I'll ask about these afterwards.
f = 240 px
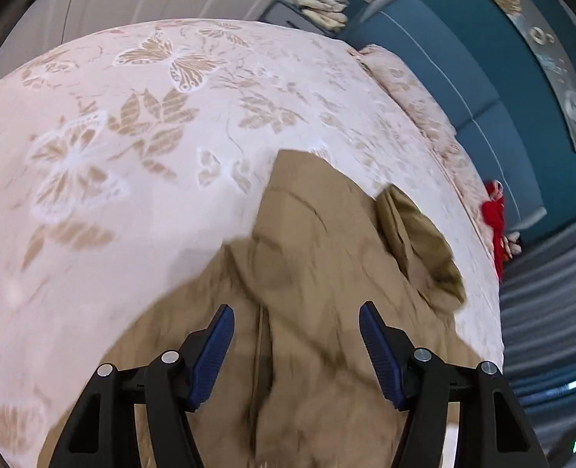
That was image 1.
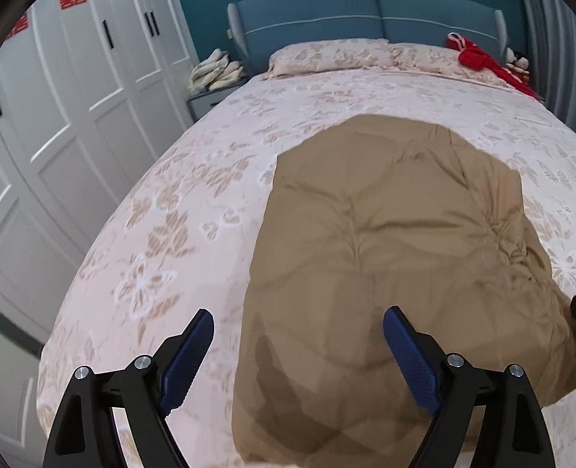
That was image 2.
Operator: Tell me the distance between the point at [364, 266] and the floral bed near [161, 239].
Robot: 330 mm
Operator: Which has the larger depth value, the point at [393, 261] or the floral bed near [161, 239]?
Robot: the floral bed near [161, 239]
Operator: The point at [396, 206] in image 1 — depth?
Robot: 324 mm
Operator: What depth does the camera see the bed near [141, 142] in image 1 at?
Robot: 182 mm
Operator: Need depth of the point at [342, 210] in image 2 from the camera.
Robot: 172 mm
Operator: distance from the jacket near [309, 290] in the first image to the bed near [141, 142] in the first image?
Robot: 196 mm
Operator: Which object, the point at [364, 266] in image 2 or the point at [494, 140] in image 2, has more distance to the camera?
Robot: the point at [494, 140] in image 2
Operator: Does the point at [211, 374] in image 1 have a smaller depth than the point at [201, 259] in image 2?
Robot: yep
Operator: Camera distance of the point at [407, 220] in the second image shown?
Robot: 146 mm
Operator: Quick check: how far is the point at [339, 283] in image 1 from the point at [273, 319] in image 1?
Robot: 62 mm
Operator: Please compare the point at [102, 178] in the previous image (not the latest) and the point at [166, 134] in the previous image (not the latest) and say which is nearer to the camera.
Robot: the point at [102, 178] in the previous image (not the latest)
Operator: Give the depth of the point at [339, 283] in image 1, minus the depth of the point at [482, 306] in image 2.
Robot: 83 mm
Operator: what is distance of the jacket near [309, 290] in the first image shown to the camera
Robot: 166 mm
